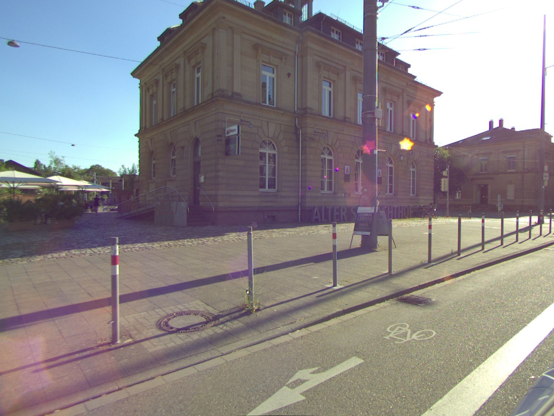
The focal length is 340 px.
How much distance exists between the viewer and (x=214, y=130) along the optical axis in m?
16.5

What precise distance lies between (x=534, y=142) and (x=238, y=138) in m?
47.9

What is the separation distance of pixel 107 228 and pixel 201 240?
6996 mm

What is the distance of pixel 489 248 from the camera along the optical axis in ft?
34.6

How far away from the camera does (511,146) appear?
48.4m

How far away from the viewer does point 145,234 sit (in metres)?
12.6

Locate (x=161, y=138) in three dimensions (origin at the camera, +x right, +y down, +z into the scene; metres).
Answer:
(-7.33, -4.24, 21.78)

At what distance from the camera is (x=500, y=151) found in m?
49.5

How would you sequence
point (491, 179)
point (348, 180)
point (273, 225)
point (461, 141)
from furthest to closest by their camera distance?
point (461, 141)
point (491, 179)
point (348, 180)
point (273, 225)

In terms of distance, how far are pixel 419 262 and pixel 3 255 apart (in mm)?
10323

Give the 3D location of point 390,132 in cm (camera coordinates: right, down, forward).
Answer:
(789, -505, 2376)

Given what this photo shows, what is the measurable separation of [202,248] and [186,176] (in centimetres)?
988

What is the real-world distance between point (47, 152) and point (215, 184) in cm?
6184

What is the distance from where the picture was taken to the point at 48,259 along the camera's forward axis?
789 centimetres

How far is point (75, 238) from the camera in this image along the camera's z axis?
11732mm

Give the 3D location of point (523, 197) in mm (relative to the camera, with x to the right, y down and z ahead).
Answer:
(33966, -1430, 47268)

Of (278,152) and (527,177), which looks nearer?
(278,152)

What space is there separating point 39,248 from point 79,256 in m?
2.33

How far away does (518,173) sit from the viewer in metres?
47.7

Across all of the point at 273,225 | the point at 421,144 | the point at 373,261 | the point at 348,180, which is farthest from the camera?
the point at 421,144

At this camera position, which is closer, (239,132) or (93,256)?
(93,256)

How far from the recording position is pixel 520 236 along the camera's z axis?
13562 mm

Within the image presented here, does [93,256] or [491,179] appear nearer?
[93,256]
